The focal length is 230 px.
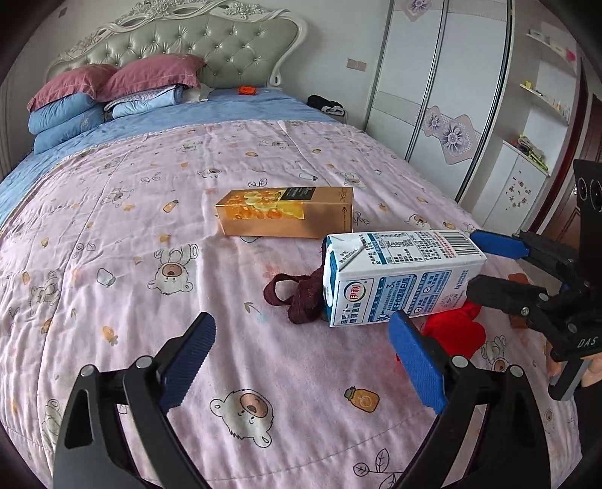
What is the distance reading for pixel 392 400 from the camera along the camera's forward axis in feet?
0.404

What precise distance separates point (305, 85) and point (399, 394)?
6.661 feet

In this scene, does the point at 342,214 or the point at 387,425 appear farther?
the point at 342,214

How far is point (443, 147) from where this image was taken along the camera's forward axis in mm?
1257

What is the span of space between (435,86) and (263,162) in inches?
64.52

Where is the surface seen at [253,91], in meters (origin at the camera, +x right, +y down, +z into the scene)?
(-0.286, -0.929, 1.090)

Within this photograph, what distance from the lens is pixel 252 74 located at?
125.3cm

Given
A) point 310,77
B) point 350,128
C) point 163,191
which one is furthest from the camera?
point 310,77

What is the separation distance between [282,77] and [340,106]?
1.722ft

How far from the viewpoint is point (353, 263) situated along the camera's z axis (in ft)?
0.405

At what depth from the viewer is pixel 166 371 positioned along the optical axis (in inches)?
2.47

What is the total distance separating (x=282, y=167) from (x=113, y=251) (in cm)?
27.1

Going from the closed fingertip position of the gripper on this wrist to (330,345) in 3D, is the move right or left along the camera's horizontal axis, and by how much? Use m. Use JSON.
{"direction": "right", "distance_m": 0.020}

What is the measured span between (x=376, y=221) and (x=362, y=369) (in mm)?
187

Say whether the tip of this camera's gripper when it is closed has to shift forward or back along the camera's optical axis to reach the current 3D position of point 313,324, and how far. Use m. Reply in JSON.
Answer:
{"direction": "forward", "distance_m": 0.033}

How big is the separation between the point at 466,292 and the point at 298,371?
11.5 centimetres

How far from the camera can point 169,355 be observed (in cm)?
7.1

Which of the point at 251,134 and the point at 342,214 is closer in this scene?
the point at 342,214

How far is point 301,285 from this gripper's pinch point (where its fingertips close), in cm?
3.3

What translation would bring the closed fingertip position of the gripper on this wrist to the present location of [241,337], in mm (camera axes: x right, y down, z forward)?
(-41, 24, 18)

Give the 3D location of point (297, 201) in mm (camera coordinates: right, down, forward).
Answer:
(-4, -42, 190)

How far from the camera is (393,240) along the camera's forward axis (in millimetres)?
138

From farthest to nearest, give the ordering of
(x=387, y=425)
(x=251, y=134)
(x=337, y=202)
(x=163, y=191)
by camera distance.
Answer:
(x=251, y=134) > (x=163, y=191) > (x=337, y=202) > (x=387, y=425)

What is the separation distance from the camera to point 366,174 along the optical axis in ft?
1.252

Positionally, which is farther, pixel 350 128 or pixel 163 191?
pixel 350 128

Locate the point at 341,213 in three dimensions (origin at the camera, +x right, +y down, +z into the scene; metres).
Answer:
(0.032, -0.031, 0.186)

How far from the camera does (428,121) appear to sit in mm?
1308
